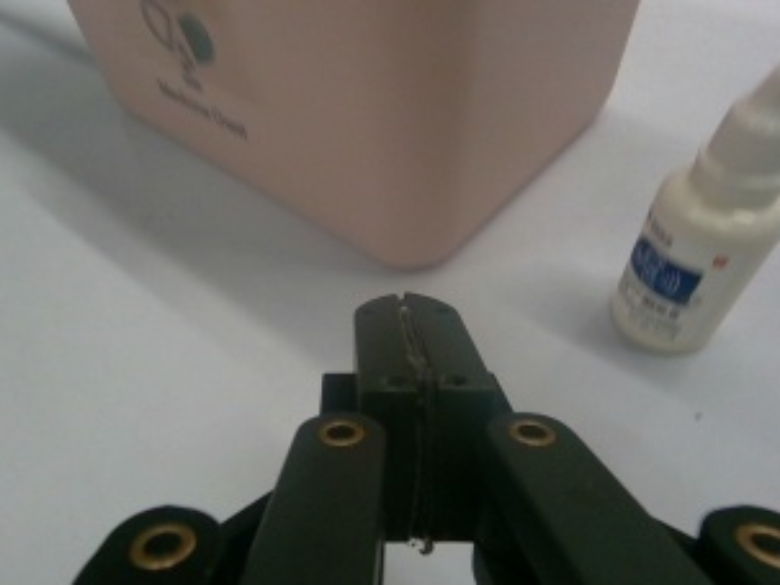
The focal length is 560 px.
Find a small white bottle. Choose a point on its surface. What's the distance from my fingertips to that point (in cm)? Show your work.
Where the fingertips would meet: at (398, 341), depth ≈ 11.2 cm
Small white bottle: at (711, 220), depth ≈ 13.6 cm
Ahead = object depth - fingertip depth = 13.6 - 11.2 = 2.4 cm
Right of the fingertips ≈ 7.8 cm
Down from the fingertips ≈ -2.8 cm
Straight-line distance = sqrt(ahead^2 + right^2 + down^2) = sqrt(2.4^2 + 7.8^2 + (-2.8)^2) = 8.6 cm
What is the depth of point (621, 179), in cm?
22.4
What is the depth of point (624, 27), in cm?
21.3
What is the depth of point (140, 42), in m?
0.217
